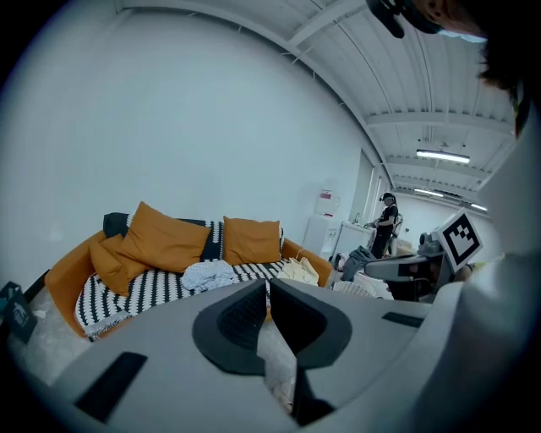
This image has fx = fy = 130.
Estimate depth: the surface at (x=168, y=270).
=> 585 millimetres.
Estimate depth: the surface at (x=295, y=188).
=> 1391 millimetres.
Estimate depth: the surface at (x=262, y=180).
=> 1162 millimetres.
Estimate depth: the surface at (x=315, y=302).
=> 61 millimetres.
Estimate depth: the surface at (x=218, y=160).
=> 920 millimetres.
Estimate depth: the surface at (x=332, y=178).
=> 1417 millimetres.
